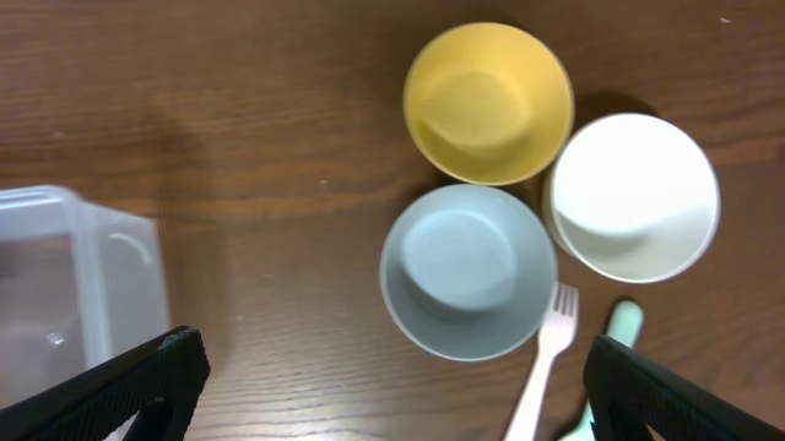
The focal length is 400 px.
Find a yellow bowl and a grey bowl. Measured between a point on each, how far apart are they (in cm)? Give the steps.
Yellow bowl: pixel (486, 91), depth ≈ 32.8 cm
Grey bowl: pixel (467, 271), depth ≈ 31.5 cm
Offset in the image plane ≈ 14.8 cm
Depth offset = 32.8 − 31.5 = 1.3 cm
Total distance = √(offset in the image plane² + depth offset²) = √(14.8² + 1.3²) = 14.9 cm
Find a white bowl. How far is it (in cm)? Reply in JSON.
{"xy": [631, 201], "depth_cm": 32.2}
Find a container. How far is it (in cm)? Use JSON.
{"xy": [53, 324], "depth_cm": 30.2}
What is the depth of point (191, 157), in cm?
31.7
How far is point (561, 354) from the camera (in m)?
0.314
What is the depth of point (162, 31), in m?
0.324
